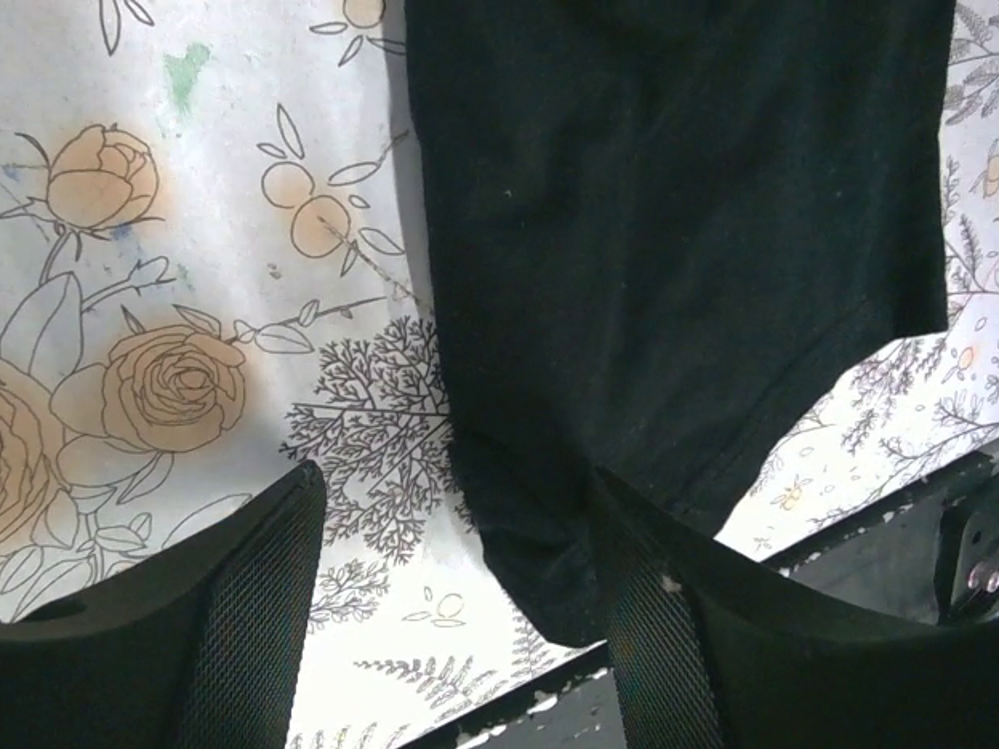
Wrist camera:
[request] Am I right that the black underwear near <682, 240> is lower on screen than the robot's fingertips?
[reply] no
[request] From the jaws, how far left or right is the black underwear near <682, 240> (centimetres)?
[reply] right by 5.6
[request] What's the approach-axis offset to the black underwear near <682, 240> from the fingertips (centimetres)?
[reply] 5.9
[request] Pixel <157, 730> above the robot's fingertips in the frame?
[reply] no
